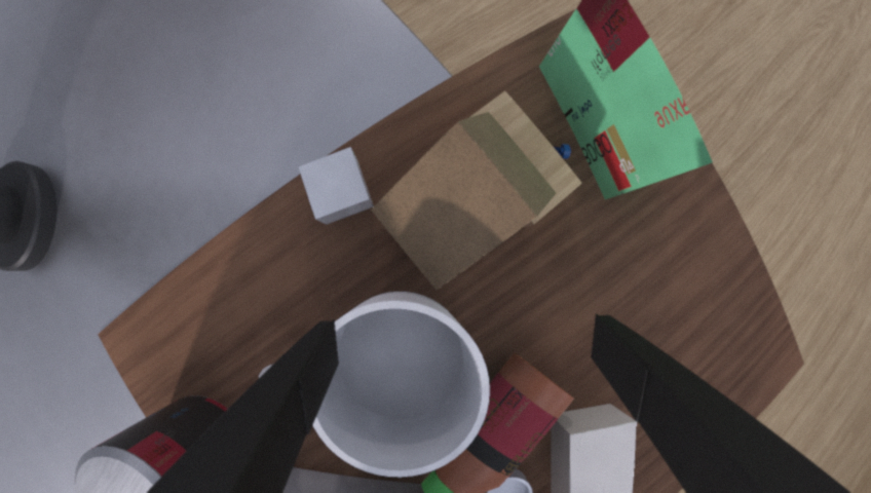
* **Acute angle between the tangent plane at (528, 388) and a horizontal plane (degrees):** 28
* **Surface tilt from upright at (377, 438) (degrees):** 0
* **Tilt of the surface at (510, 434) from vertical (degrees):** 85
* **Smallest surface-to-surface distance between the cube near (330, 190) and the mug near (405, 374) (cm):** 5.3
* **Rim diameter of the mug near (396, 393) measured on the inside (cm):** 7.9
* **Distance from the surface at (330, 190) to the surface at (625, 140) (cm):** 16.8
